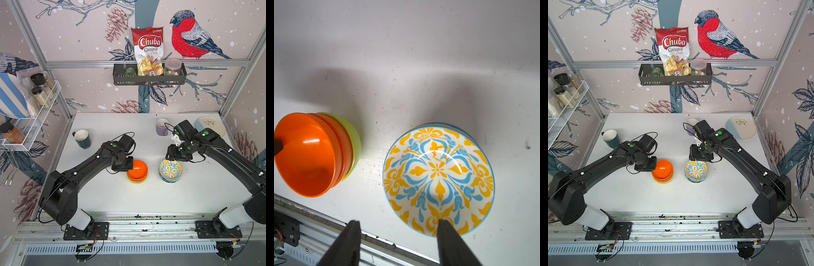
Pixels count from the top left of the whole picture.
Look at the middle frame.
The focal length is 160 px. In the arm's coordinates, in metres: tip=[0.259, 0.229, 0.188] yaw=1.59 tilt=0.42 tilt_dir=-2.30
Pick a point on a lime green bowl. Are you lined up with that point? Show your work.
Lime green bowl: pixel (354, 136)
Going straight down, the gripper lands at: (428, 161)
Error right in the image ~ -0.128 m
Error up in the image ~ 0.023 m
Image right, in the arm's axes = (cos(yaw), sin(yaw)) = (cos(1.59), sin(1.59)) = (-0.019, 1.000)
Image up, in the arm's axes = (-sin(yaw), cos(yaw)) = (-1.000, -0.019)
Move = error right * image right + error up * image up = -0.128 * (-0.019, 1.000) + 0.023 * (-1.000, -0.019) = (-0.021, -0.128) m
New position = tip + move = (0.259, 0.229) + (-0.021, -0.128) = (0.238, 0.101) m
Length of the move = sqrt((-0.021)**2 + (-0.128)**2) = 0.130 m
Lined up (within 0.02 m)? 0.130 >= 0.02, so no
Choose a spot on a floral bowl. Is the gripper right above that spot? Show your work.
Floral bowl: pixel (438, 177)
Going straight down, the gripper lands at: (428, 161)
Error right in the image ~ 0.013 m
Error up in the image ~ -0.020 m
Image right, in the arm's axes = (cos(yaw), sin(yaw)) = (cos(1.59), sin(1.59)) = (-0.019, 1.000)
Image up, in the arm's axes = (-sin(yaw), cos(yaw)) = (-1.000, -0.019)
Move = error right * image right + error up * image up = 0.013 * (-0.019, 1.000) + (-0.020) * (-1.000, -0.019) = (0.020, 0.013) m
New position = tip + move = (0.259, 0.229) + (0.020, 0.013) = (0.279, 0.242) m
Length of the move = sqrt(0.020**2 + 0.013**2) = 0.024 m
Lined up (within 0.02 m)? 0.024 >= 0.02, so no
